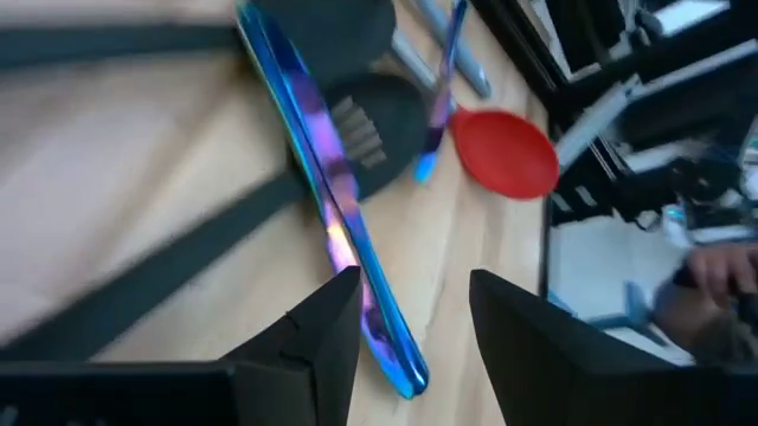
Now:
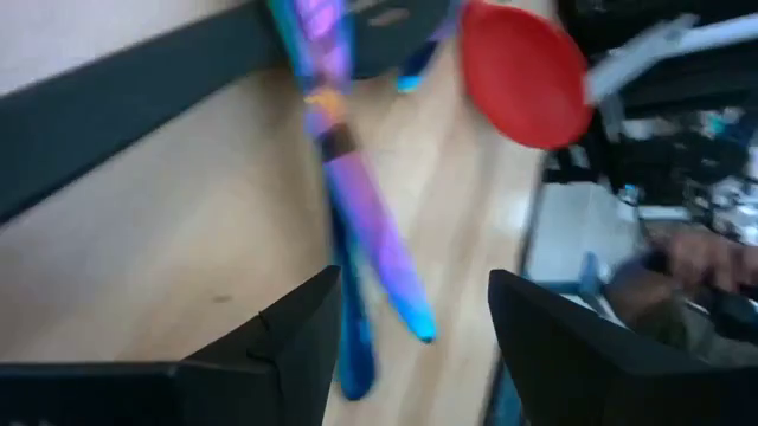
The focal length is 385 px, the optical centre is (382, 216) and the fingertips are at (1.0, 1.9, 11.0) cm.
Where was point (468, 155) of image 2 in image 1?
[477, 213]
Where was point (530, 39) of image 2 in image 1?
[505, 129]
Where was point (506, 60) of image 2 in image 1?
[491, 142]
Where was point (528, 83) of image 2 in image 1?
[511, 155]
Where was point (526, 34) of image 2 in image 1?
[501, 126]
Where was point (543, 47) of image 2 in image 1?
[515, 133]
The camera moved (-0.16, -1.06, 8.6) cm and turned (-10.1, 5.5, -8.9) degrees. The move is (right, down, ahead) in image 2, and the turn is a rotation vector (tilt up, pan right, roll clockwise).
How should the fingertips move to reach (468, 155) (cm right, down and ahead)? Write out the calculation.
In image 1: (477, 213)
Lens distortion: small
Without the rotation = (477, 213) rotated by (10.1, -5.5, 8.9) degrees = (444, 157)
Parallax in x = 444 - 468 = -24 px
Pixels from centre = 444 - 382 = 62 px
Depth = (focal length * move right - pixels from centre * move ahead) / parallax = (385 * (-0.16) - 62 * 8.6) / (-24) = (-61.6 - 533.2) / (-24) = -594.8 / (-24) = 24.8 cm
Right of the camera = (x - centre x) * depth / focal length = (468 - 382) * 24.8 / 385 = 5.5 cm
Down from the camera = (y - centre y) * depth / focal length = (155 - 216) * 24.8 / 385 = -3.9 cm
From the fingertips = (right, down, depth) - fingertips = (5.5, -3.9, 24.8) - (1.0, 1.9, 11.0) = (4.5, -5.8, 13.8) cm
If I closed now, would that point be between the fingertips? no
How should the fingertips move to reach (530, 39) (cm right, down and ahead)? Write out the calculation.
In image 1: (505, 129)
Lens distortion: small
Without the rotation = (505, 129) rotated by (10.1, -5.5, 8.9) degrees = (488, 76)
Parallax in x = 488 - 530 = -42 px
Pixels from centre = 488 - 382 = 106 px
Depth = (focal length * move right - pixels from centre * move ahead) / parallax = (385 * (-0.16) - 106 * 8.6) / (-42) = (-61.6 - 911.6) / (-42) = -973.2 / (-42) = 23.2 cm
Right of the camera ~ 9.0 cm
Down from the camera ~ -10.8 cm
From the fingertips = (right, down, depth) - fingertips = (9.0, -10.8, 23.2) - (1.0, 1.9, 11.0) = (8.0, -12.7, 12.2) cm
If I closed now, would that point be between the fingertips? no
